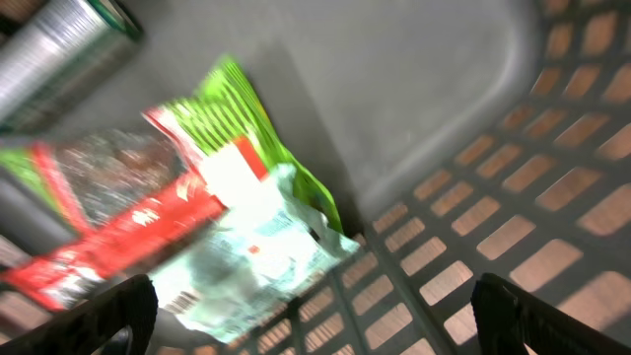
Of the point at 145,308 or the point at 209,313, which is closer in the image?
the point at 145,308

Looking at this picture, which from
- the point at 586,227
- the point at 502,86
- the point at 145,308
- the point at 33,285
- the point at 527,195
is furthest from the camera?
the point at 502,86

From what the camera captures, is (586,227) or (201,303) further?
(201,303)

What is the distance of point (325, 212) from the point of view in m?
0.22

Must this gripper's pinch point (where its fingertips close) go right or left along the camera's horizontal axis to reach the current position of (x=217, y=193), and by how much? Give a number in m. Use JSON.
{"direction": "left", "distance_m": 0.058}

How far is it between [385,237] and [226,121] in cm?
12.3

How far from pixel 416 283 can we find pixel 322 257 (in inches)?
2.34

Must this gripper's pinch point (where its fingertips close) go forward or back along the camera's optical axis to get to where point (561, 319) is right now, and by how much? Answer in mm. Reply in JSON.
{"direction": "back", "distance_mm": 29}

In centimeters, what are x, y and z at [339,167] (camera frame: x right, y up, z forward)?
(1.7, 0.8, 23.2)

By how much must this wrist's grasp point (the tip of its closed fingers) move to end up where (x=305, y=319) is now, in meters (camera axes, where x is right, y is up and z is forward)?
(-0.006, -0.057, 0.108)

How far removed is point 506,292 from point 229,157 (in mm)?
152

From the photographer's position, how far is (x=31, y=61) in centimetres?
16.1

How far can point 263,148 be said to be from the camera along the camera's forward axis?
0.628 ft

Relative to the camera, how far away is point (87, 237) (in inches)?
7.16

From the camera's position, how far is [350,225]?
0.24 metres

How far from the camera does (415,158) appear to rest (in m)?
0.23

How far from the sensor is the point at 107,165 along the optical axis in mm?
185

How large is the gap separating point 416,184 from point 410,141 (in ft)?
0.10

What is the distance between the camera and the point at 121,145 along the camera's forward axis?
187 millimetres

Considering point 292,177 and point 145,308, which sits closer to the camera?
point 145,308

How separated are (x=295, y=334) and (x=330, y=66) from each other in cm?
17.4

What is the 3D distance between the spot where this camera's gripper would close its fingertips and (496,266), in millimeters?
97

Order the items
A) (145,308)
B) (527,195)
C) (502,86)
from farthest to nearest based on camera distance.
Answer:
(502,86), (527,195), (145,308)

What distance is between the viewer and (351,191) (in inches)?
9.34

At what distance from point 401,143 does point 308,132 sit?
0.224ft

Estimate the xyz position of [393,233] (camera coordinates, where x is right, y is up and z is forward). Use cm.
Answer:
(5.0, -3.6, 20.7)

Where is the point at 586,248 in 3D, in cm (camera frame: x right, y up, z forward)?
(10.6, -2.8, 12.5)
